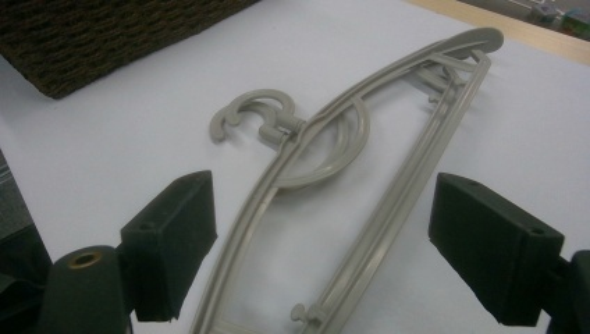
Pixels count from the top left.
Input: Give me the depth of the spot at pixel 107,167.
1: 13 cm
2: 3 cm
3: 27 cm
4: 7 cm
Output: 3
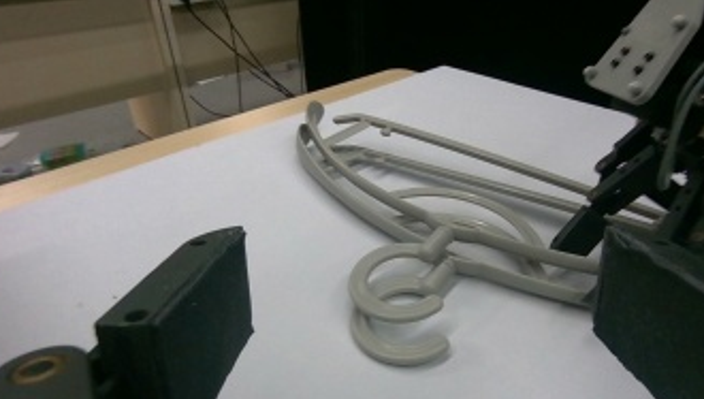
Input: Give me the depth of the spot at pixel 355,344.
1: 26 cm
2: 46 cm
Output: 1
